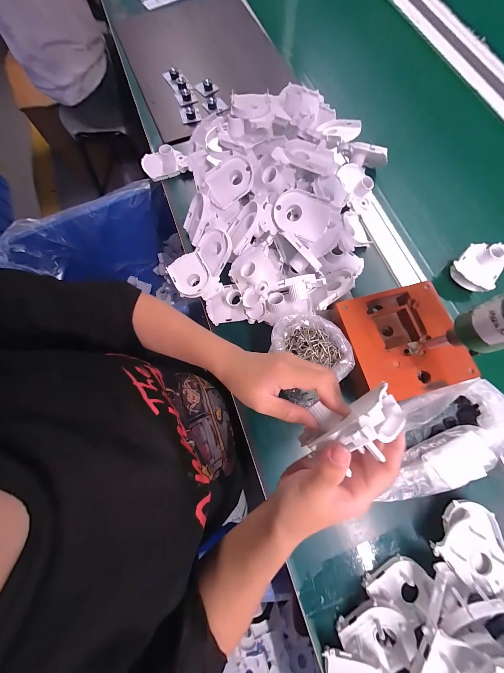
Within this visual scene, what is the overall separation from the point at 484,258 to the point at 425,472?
0.362 meters

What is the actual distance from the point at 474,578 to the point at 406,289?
0.374 metres

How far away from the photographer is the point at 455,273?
1.346 ft

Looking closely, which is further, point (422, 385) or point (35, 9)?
point (35, 9)

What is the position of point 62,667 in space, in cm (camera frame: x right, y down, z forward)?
(-10.6, 18.4, 13.0)

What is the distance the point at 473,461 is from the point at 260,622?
2.190 ft

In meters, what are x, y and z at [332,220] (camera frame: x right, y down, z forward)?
(0.127, -0.183, 0.370)

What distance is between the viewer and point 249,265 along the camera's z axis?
349 millimetres

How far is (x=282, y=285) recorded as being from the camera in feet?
1.168

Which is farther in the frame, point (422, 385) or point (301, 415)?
point (422, 385)

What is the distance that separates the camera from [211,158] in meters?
0.418

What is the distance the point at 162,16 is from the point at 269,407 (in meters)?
1.076

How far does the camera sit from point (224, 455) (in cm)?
36.7

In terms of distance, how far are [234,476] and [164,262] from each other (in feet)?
2.399

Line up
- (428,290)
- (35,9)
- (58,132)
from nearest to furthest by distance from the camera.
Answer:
(428,290), (35,9), (58,132)

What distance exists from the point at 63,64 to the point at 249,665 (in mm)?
1747

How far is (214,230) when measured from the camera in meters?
0.411

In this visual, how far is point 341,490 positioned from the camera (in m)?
0.193

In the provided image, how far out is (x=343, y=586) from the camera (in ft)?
1.015

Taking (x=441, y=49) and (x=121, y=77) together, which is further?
(x=121, y=77)

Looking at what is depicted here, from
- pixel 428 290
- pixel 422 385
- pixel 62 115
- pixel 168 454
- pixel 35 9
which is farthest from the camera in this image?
pixel 62 115

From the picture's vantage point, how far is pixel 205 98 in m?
0.537

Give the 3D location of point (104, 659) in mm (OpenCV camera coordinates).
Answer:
(-91, 198, 143)
